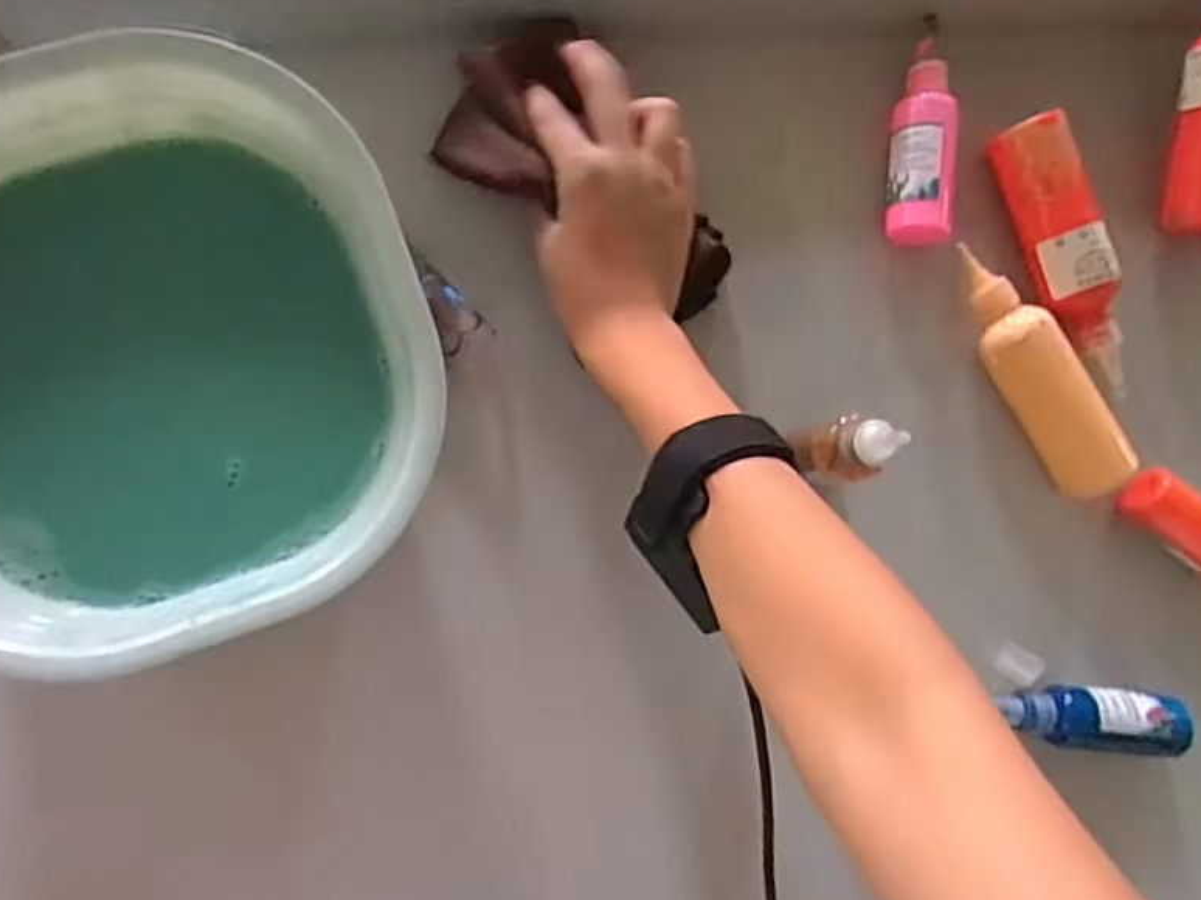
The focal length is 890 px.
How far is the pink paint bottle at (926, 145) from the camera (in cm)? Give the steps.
Edge pixels: (930, 18), (916, 247)
Real span ≈ 11.8 cm
Span in the image = √((930 − 916)² + (247 − 18)²) = 229 px
Depth = focal length × real span ÷ span in the image = 890 × 11.8 ÷ 229 = 45.9 cm
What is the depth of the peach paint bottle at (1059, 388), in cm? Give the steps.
Edge pixels: (957, 246), (1111, 497)
Real span ≈ 15.1 cm
Span in the image = √((1111 − 957)² + (497 − 246)²) = 294 px
Depth = focal length × real span ÷ span in the image = 890 × 15.1 ÷ 294 = 45.7 cm
